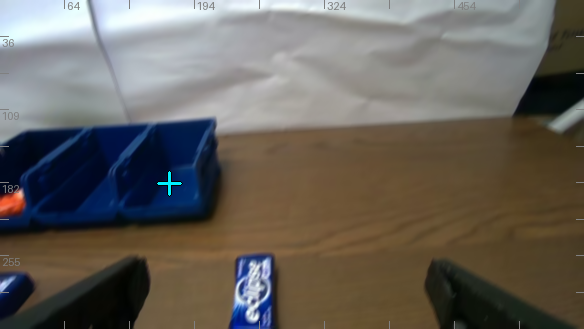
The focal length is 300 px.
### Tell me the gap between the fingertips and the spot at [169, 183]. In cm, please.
39.4cm.

